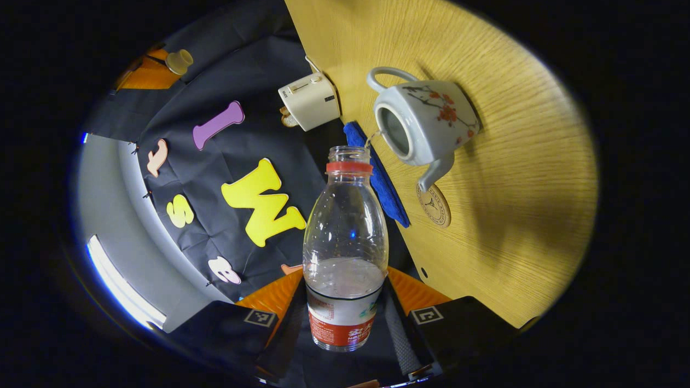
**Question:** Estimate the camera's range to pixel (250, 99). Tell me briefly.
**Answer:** The camera is separated from pixel (250, 99) by 0.57 metres.

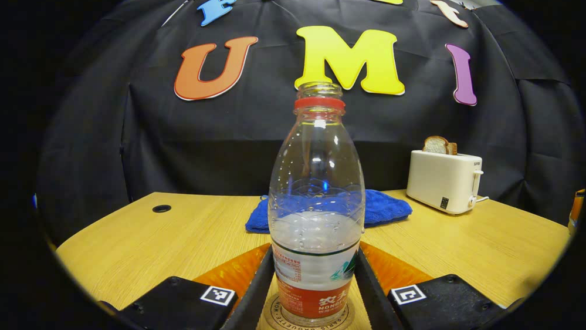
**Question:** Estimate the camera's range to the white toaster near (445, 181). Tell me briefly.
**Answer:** The camera is separated from the white toaster near (445, 181) by 0.32 metres.

